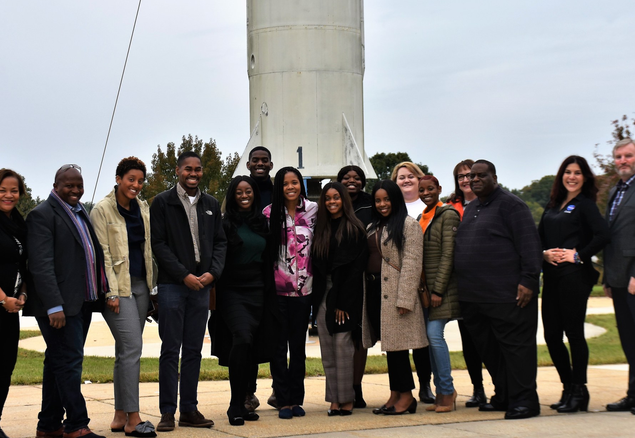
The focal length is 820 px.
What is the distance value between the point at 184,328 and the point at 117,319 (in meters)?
0.61

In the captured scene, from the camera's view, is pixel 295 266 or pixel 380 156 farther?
pixel 380 156

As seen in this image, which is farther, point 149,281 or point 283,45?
point 283,45

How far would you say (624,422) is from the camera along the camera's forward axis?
6.18 metres

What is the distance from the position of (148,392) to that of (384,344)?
2.75 metres

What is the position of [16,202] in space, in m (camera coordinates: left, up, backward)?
(2.07, 0.11, -5.64)

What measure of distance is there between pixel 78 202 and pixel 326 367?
2.44 meters

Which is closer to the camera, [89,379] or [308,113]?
[89,379]

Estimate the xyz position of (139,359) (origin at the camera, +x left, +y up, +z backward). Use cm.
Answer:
(128, -101, -587)

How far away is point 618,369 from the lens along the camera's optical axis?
34.1 ft

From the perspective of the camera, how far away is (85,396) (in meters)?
7.81

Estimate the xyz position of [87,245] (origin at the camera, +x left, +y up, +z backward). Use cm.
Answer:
(159, -18, -565)

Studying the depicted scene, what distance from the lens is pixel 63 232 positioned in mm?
5551

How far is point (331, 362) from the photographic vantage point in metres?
6.73

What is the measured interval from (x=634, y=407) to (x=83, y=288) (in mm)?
4443

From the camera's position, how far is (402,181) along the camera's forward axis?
7448 mm

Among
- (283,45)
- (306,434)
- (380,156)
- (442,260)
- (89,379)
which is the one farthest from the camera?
(380,156)

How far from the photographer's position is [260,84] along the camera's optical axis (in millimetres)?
13949

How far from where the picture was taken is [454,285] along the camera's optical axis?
6912 millimetres

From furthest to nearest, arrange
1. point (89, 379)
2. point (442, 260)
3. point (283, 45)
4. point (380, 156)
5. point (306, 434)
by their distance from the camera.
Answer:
point (380, 156)
point (283, 45)
point (89, 379)
point (442, 260)
point (306, 434)

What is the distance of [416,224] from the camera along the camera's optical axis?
22.2ft

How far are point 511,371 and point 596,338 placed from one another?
28.2ft

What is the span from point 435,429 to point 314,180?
9.01 meters
